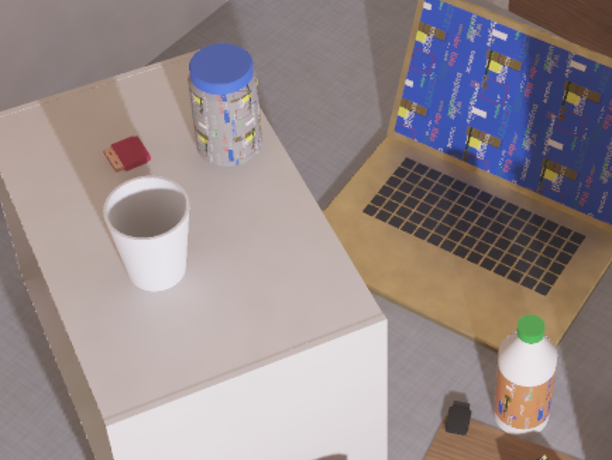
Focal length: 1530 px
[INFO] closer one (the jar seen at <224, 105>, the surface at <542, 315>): the jar seen at <224, 105>
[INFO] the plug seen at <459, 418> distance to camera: 1.74 meters
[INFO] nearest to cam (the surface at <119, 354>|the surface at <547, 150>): the surface at <119, 354>
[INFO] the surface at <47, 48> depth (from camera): 1.97 meters
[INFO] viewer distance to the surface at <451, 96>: 1.97 meters
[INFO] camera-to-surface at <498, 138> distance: 1.95 meters
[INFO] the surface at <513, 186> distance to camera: 1.96 meters
